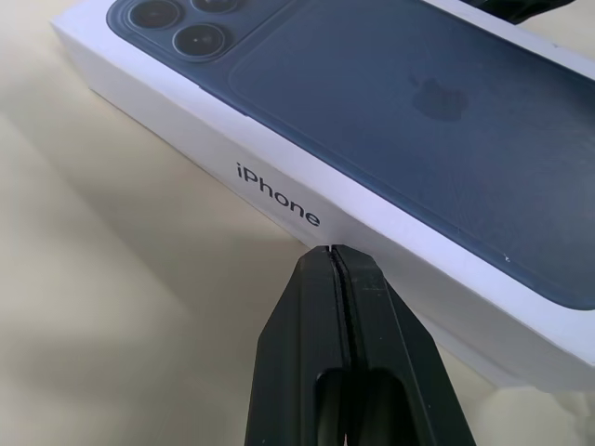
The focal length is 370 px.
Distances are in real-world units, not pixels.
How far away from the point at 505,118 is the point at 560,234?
0.117 ft

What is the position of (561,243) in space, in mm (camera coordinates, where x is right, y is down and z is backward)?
(62, 4, -84)

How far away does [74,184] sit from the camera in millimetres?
111

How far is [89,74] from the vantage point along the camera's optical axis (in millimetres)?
117

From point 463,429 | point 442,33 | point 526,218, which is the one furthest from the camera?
point 442,33

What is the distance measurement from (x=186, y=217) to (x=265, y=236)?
0.083 ft

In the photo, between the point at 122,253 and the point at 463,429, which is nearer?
the point at 463,429

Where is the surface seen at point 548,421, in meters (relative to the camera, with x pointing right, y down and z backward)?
(0.078, 0.061, -0.111)

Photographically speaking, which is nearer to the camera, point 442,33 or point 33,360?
point 33,360

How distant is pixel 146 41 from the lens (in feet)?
0.35

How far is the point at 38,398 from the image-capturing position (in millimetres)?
87

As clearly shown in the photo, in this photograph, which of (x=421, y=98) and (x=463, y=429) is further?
(x=421, y=98)

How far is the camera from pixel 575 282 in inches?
3.15

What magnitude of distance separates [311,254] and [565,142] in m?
0.08

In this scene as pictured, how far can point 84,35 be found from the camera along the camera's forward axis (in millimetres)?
108

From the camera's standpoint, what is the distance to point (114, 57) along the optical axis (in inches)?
4.09

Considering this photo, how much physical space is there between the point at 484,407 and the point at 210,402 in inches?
3.20

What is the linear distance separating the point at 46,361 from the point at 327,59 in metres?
0.11

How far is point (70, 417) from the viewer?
8.6 cm

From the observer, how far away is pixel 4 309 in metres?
0.09

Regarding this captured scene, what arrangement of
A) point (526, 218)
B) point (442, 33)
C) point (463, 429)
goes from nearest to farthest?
point (463, 429), point (526, 218), point (442, 33)

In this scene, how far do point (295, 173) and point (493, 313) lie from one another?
5.5 cm

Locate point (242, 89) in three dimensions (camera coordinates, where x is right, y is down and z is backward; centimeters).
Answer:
(-1.5, -3.7, -9.9)
